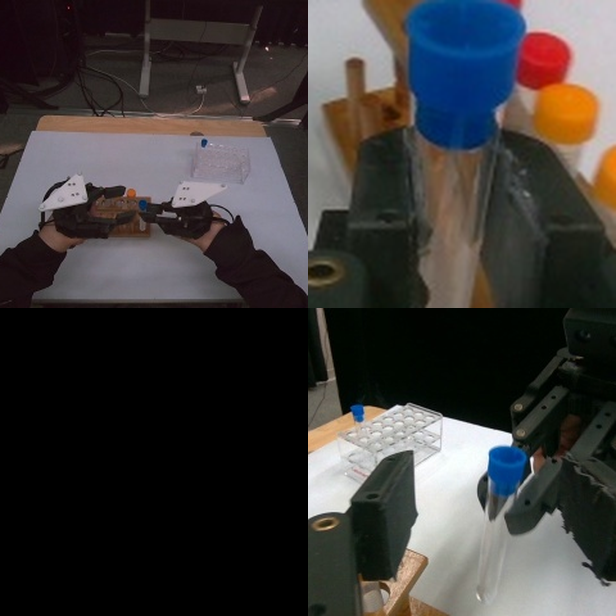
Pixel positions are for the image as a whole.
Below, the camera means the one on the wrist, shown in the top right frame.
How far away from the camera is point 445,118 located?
71mm

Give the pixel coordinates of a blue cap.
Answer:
(464, 69)

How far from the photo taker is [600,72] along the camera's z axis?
0.424 meters

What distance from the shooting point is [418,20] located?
0.069 metres

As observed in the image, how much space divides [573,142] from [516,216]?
121 mm

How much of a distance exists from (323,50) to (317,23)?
0.038m

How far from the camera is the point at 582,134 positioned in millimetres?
196

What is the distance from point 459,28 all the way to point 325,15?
0.419 meters

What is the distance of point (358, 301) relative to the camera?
0.064 m

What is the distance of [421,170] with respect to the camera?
0.255 feet

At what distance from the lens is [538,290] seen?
76 mm

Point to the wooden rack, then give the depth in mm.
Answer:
(377, 9), 315 mm

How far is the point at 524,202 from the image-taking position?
8.0 cm

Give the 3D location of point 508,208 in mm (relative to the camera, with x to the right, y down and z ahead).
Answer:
(6, 7, 83)

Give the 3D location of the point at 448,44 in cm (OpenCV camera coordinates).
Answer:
(-0.2, -1.2, 6.6)
